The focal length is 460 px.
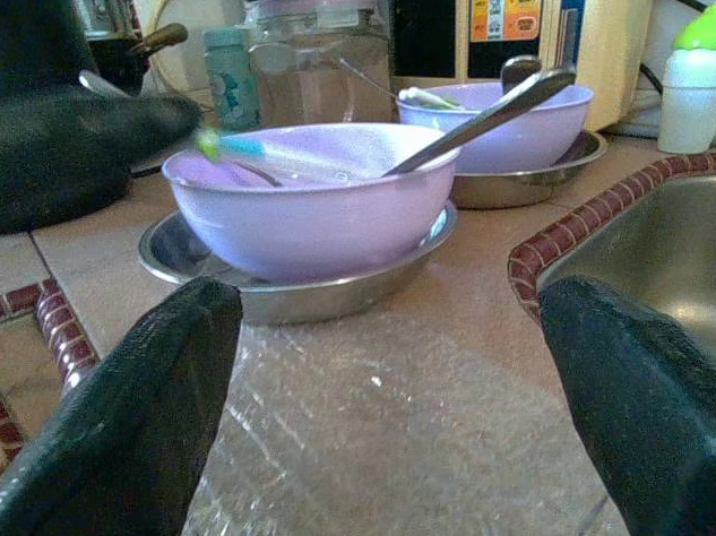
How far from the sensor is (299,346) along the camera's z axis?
0.19 metres

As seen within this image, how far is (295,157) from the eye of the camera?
0.936 ft

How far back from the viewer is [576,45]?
1.191 ft

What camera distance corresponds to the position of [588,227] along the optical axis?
29.6 cm

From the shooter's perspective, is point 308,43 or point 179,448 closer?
point 179,448

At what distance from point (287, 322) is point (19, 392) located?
0.584 ft

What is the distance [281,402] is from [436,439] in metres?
0.06

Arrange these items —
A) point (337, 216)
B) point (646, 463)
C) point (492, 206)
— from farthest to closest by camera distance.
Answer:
point (492, 206)
point (337, 216)
point (646, 463)

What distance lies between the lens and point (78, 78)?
357 millimetres

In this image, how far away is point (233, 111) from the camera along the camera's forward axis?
2.053 ft

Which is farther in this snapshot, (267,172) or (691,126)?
(691,126)

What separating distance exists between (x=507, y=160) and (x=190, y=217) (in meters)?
0.21

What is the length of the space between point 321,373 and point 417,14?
16.43 inches

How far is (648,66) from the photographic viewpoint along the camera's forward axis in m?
0.46

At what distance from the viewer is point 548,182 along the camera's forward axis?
300mm

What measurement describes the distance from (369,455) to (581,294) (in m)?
0.09

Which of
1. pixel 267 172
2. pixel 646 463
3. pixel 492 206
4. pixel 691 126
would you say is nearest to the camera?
pixel 646 463

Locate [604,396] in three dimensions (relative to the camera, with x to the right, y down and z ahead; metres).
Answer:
(0.041, 0.021, 0.076)

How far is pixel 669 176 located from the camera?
37.3cm

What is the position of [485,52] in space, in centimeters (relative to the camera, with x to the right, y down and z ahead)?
(11.8, -20.0, 41.7)

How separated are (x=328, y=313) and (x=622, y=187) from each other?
10.56 inches

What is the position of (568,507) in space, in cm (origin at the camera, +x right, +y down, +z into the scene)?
(5.6, 6.4, 12.2)
